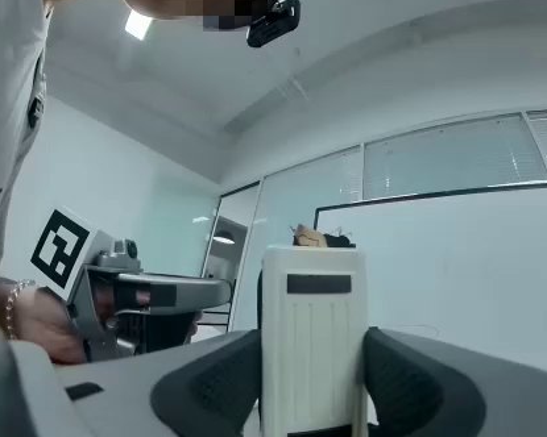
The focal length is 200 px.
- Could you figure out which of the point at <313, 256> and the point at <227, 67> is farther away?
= point at <227, 67>
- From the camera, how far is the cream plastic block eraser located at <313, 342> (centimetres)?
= 8.0
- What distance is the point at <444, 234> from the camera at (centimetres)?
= 51.0
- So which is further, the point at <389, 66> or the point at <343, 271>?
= point at <389, 66>
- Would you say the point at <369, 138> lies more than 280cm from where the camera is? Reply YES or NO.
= NO
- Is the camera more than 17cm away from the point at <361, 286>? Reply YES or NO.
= NO
